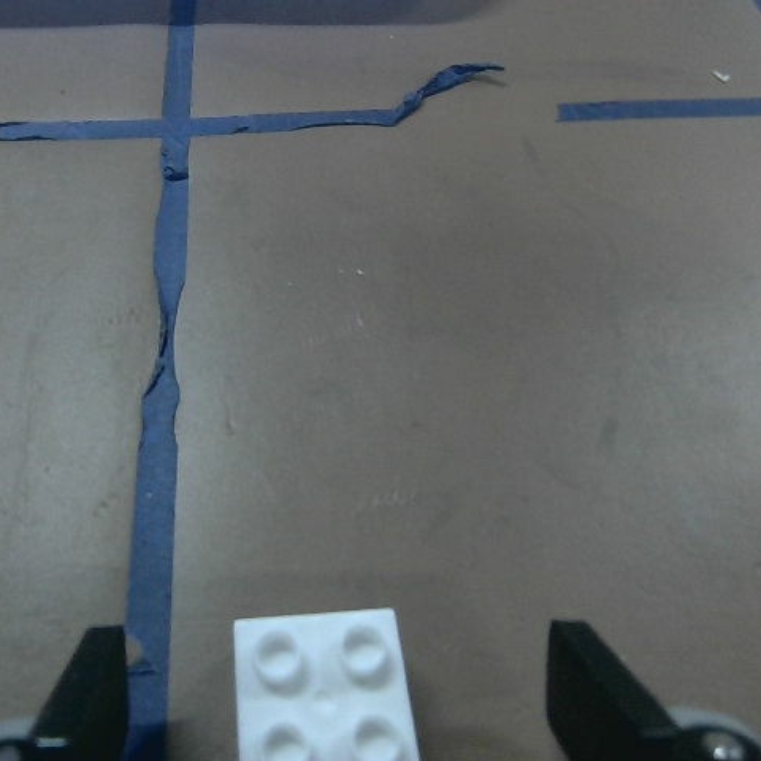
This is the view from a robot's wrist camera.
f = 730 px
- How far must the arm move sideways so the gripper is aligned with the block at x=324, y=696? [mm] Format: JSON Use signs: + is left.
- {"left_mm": 4}
